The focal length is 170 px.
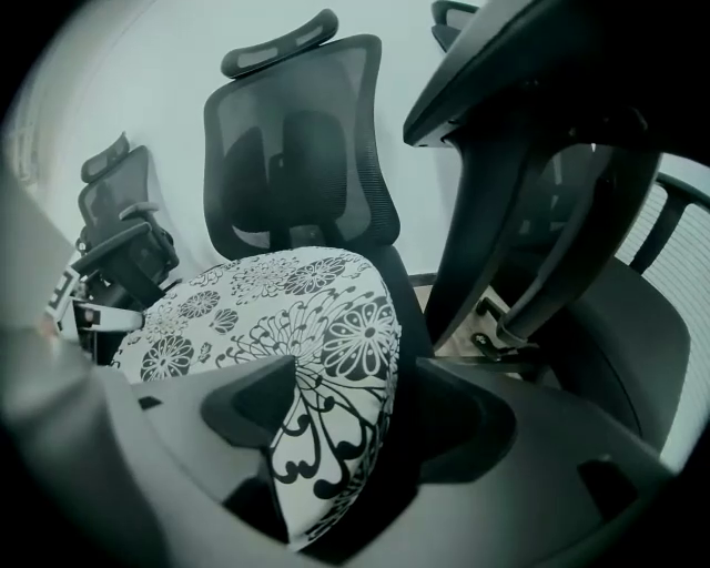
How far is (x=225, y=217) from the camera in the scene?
1.126 feet

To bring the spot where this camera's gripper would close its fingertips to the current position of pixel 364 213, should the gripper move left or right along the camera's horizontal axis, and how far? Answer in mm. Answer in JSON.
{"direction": "right", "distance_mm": 27}

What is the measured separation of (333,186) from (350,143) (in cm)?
8.8

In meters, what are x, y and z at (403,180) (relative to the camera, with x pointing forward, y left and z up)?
(0.551, -0.181, 0.373)

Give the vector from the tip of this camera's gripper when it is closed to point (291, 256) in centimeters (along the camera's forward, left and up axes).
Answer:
(11.8, 8.1, 8.7)

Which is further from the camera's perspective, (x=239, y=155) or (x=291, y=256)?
(x=239, y=155)

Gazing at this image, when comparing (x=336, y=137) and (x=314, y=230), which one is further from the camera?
(x=314, y=230)

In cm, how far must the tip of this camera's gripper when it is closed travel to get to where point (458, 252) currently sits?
11.6

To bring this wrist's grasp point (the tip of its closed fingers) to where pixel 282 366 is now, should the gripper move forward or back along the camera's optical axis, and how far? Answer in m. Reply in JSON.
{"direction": "back", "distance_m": 0.034}

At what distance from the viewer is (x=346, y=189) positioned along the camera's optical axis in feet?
0.969

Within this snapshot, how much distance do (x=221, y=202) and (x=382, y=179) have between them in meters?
0.381

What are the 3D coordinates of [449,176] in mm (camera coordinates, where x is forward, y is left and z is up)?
(531, -367, 401)

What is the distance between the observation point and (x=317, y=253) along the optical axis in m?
0.204

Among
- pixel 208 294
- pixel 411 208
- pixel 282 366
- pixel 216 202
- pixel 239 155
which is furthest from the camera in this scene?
pixel 411 208

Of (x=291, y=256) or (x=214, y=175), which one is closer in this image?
(x=291, y=256)

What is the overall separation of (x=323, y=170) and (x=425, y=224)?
1.690ft

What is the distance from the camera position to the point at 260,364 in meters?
0.067

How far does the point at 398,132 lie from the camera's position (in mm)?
451

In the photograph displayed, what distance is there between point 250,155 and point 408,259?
69.9cm

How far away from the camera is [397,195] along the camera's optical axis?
587mm

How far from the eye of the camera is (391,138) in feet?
1.520

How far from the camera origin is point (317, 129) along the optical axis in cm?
25.6

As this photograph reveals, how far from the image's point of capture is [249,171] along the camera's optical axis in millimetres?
301

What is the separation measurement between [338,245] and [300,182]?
0.159 metres

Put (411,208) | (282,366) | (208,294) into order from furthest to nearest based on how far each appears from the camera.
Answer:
(411,208)
(208,294)
(282,366)

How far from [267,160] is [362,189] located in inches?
8.60

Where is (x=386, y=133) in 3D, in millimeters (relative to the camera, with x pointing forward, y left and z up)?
(454, -109, 500)
